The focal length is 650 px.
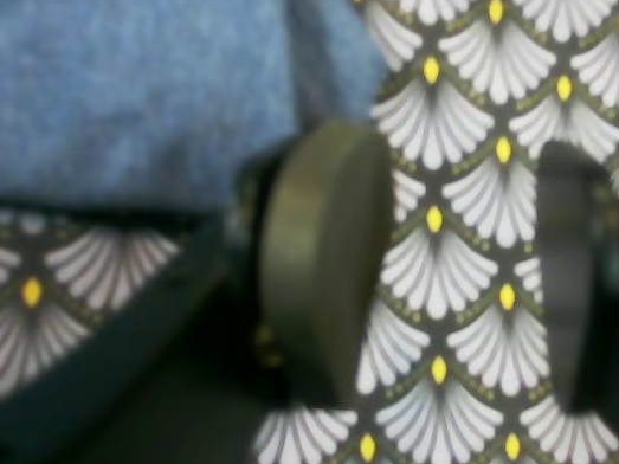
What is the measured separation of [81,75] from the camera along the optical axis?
6.70 inches

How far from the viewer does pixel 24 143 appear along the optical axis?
168 millimetres

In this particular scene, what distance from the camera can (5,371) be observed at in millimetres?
165

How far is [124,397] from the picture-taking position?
2.69 inches

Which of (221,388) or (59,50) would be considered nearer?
(221,388)

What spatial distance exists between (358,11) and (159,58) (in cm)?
5.1

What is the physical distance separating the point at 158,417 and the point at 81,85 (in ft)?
0.383

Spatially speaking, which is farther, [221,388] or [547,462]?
[547,462]

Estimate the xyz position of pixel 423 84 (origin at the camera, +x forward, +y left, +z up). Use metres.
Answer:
(0.171, -0.031, 0.039)

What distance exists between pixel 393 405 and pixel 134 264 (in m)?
0.072

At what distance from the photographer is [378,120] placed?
0.170 metres

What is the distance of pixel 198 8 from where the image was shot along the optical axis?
17.2 cm

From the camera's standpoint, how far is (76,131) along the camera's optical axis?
16.9 cm

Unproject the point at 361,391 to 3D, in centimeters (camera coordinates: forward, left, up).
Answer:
(16.6, -1.4, -4.1)

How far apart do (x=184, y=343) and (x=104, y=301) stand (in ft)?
0.313

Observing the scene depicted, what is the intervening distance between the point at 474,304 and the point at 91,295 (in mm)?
93

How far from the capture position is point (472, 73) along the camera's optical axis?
171 mm

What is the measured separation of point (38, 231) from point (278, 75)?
6.8 cm

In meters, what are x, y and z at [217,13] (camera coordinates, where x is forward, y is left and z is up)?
(0.172, 0.022, 0.055)

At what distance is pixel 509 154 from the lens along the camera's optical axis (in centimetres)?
16.9

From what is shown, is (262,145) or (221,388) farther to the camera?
(262,145)
